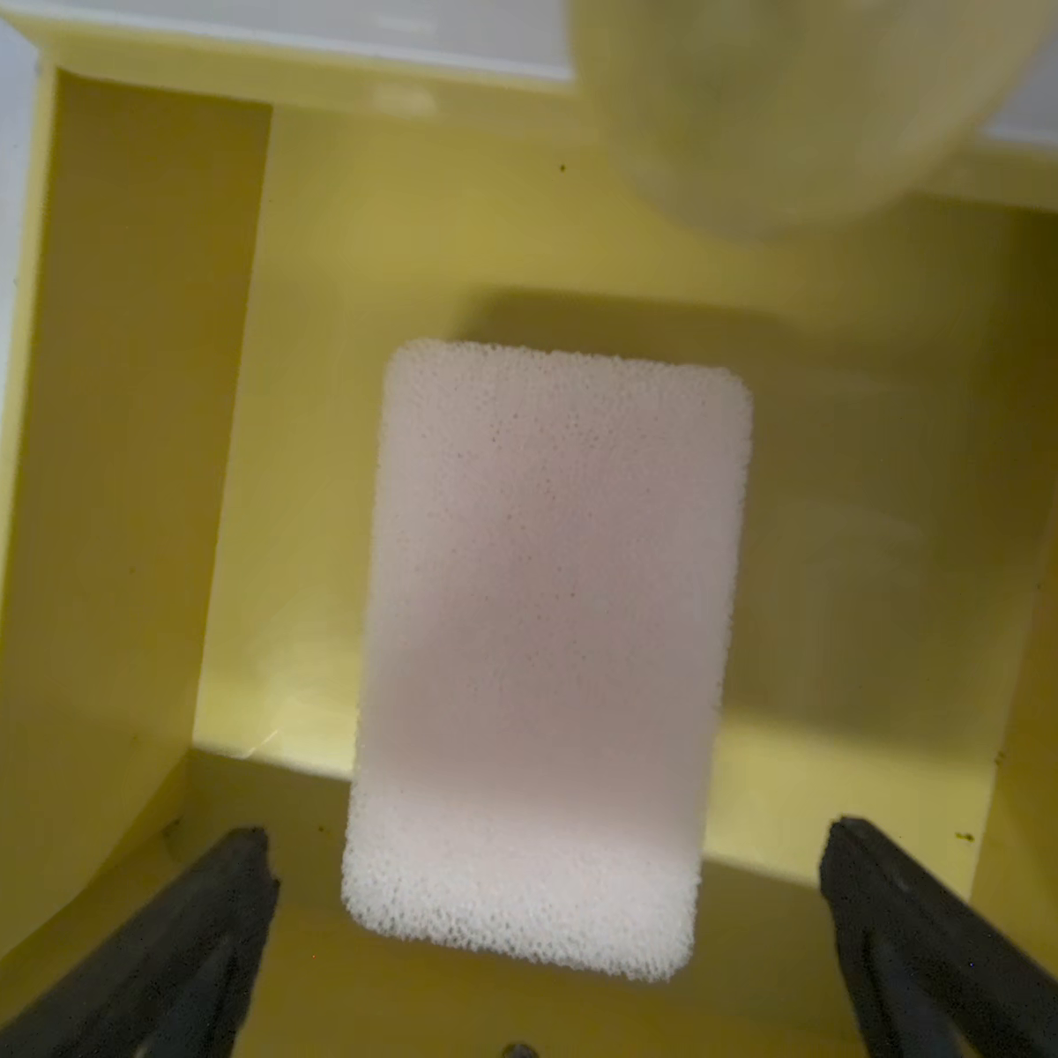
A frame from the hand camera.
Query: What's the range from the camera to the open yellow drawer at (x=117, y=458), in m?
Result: roughly 0.11 metres
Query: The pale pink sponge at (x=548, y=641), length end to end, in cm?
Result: roughly 11 centimetres
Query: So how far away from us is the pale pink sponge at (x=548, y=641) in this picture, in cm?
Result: roughly 11 centimetres
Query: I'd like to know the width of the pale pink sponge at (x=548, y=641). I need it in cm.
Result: roughly 7 centimetres
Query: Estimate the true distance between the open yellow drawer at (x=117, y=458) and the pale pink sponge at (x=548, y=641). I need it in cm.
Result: roughly 9 centimetres
